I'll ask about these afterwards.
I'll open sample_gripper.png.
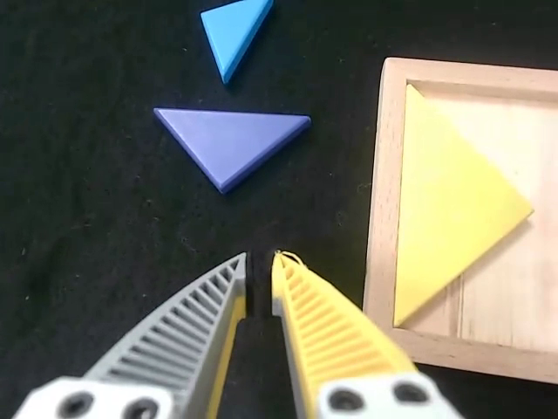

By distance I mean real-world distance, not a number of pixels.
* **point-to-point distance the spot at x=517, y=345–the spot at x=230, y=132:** 13.0cm.
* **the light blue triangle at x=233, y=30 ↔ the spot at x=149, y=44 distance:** 4.1cm.
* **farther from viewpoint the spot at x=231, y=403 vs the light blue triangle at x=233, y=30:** The light blue triangle at x=233, y=30.
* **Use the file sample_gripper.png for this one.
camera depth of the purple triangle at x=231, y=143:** 15.8cm.
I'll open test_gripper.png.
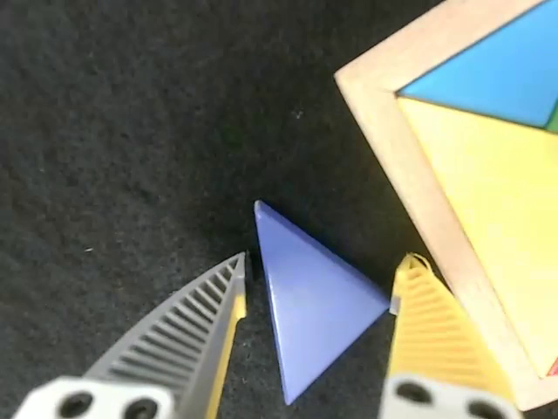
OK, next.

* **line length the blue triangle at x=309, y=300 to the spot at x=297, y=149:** 4.1cm.
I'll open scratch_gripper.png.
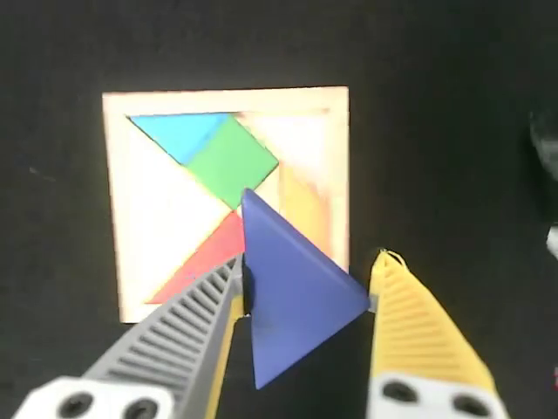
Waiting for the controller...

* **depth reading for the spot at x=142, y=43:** 19.3cm.
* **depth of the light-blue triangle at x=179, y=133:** 19.9cm.
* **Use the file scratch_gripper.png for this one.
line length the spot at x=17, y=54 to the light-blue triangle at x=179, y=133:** 8.5cm.
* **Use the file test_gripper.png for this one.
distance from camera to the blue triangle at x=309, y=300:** 10.6cm.
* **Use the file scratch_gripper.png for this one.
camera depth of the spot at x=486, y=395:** 7.1cm.
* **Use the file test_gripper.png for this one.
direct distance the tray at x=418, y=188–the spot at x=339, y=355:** 5.4cm.
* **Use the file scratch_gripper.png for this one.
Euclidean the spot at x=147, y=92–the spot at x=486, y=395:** 18.2cm.
